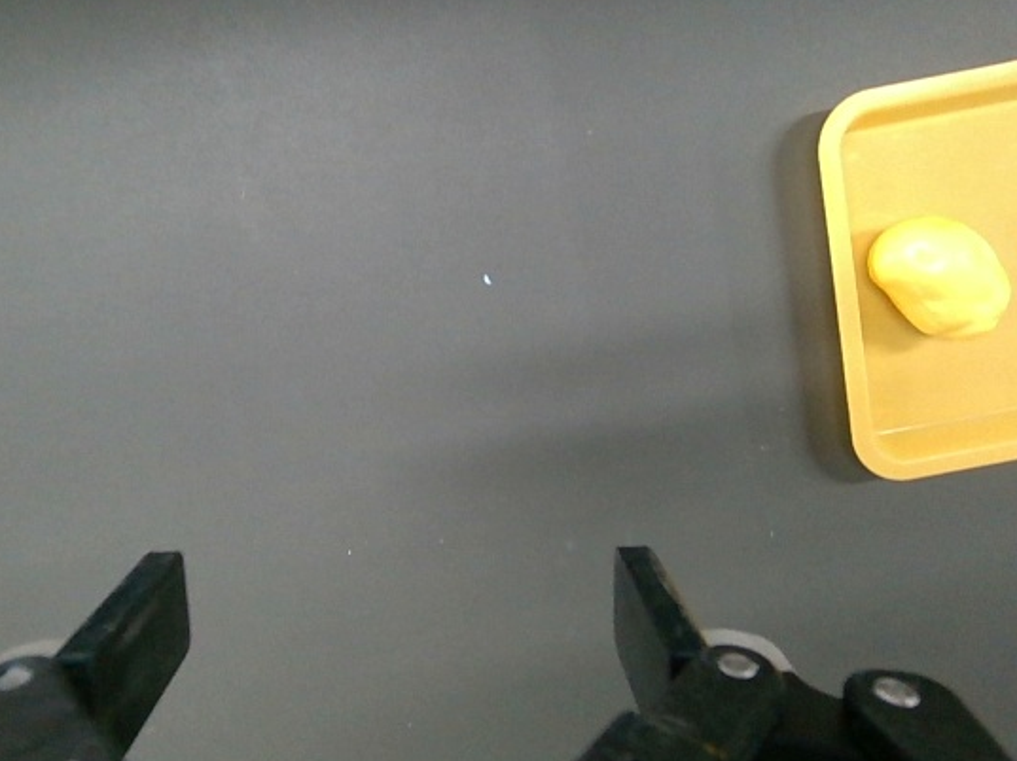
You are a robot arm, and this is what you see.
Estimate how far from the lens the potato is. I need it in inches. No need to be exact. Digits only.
18
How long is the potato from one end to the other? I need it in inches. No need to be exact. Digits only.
4
